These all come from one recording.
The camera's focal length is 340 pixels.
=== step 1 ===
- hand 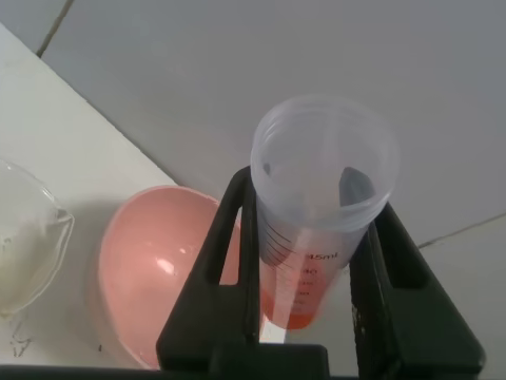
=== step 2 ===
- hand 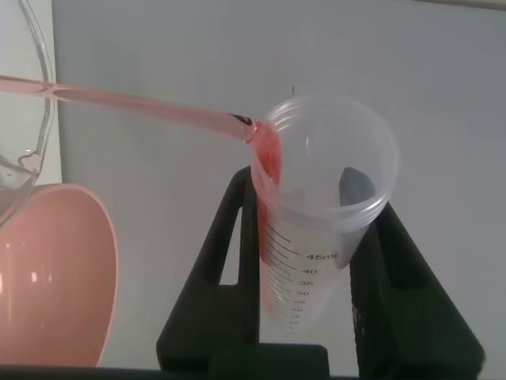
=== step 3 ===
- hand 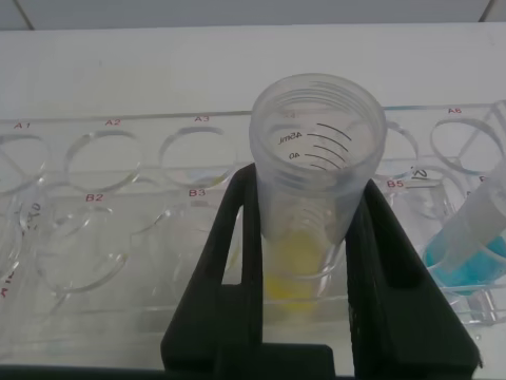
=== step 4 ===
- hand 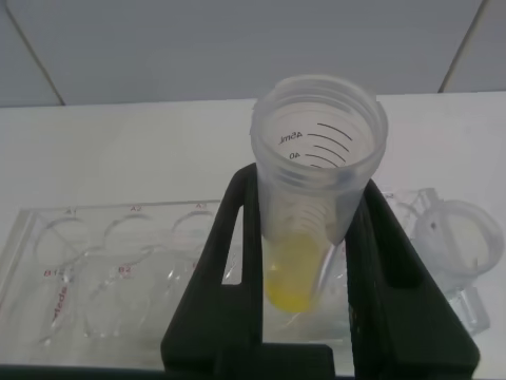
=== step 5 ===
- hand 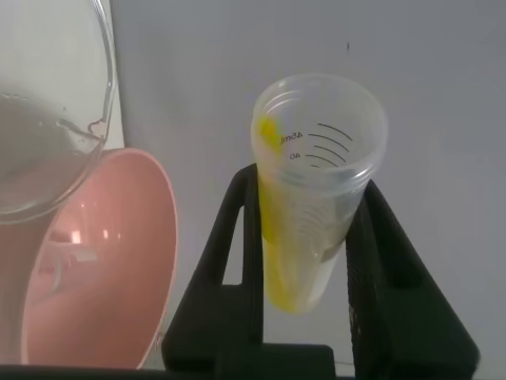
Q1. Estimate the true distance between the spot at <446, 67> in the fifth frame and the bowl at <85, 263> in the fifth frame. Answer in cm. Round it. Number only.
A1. 30

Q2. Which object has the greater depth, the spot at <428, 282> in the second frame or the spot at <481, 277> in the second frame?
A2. spot at <481, 277> in the second frame

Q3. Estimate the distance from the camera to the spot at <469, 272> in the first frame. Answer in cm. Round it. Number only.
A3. 38

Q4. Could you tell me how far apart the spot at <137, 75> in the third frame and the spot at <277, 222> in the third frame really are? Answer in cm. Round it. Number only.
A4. 21

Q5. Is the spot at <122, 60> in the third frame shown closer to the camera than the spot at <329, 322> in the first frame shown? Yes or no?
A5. Yes.

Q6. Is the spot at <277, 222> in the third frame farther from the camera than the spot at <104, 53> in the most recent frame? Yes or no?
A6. No.

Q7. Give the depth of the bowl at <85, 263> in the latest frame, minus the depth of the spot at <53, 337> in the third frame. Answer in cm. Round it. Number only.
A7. 8

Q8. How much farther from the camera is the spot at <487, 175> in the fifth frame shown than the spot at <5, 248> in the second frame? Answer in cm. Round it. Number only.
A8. 6

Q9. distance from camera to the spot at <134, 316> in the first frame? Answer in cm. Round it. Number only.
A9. 28

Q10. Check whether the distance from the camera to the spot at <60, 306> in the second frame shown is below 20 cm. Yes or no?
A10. No.

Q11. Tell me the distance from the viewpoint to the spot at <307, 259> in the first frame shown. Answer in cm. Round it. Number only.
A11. 10

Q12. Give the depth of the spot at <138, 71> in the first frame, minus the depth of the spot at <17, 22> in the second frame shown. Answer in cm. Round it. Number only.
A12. 8

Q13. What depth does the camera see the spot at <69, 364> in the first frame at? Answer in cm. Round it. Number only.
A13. 24

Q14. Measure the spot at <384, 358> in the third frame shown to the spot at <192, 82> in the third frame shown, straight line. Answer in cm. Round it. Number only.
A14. 24

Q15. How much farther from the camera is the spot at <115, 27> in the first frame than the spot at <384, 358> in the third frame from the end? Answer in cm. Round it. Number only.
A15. 23

